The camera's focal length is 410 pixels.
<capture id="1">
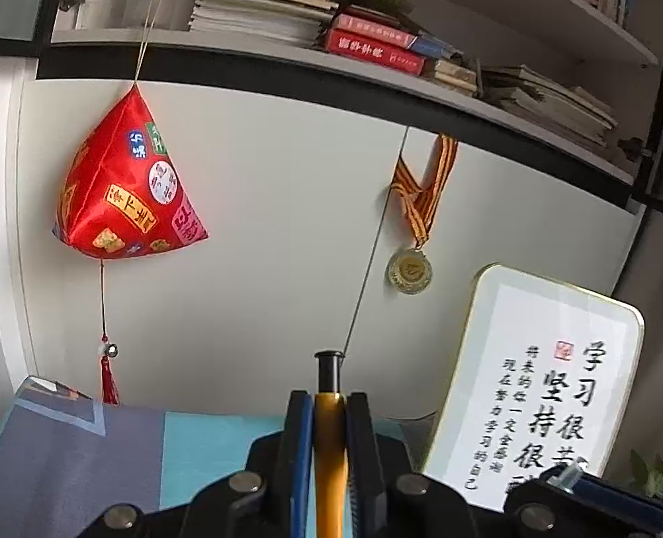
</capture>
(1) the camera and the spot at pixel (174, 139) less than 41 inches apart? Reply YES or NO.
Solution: YES
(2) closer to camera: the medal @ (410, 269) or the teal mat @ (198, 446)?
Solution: the teal mat
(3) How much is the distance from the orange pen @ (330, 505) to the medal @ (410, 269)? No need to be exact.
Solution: 19 inches
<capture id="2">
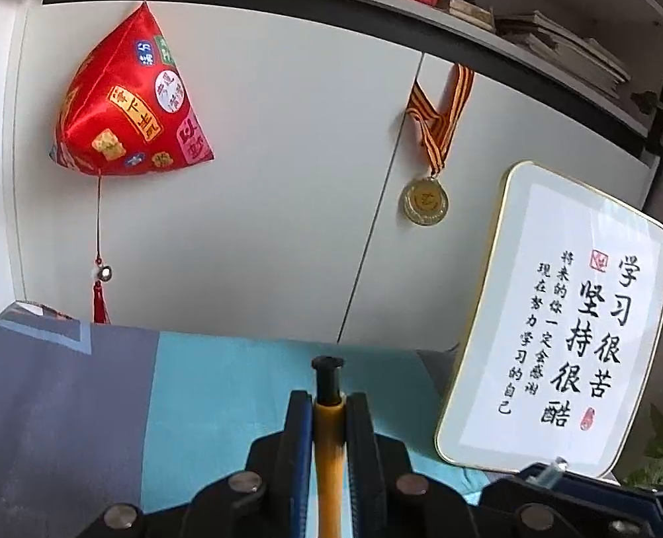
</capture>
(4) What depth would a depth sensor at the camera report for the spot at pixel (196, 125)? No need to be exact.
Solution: 16 inches
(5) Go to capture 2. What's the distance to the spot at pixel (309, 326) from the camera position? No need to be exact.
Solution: 24 inches
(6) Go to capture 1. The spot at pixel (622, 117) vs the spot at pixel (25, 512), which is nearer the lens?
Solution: the spot at pixel (25, 512)
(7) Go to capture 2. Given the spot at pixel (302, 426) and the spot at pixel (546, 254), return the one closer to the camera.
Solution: the spot at pixel (302, 426)
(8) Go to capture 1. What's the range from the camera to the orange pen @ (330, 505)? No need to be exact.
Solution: 4 inches
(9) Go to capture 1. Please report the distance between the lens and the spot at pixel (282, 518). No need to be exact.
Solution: 3 inches
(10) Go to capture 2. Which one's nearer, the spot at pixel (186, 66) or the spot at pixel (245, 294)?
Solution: the spot at pixel (186, 66)
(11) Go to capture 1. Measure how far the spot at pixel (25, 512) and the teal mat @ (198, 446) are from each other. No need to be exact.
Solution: 7 inches
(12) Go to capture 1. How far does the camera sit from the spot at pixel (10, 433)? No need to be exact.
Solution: 10 inches
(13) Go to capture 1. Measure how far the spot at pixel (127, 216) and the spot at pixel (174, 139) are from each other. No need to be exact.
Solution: 6 inches
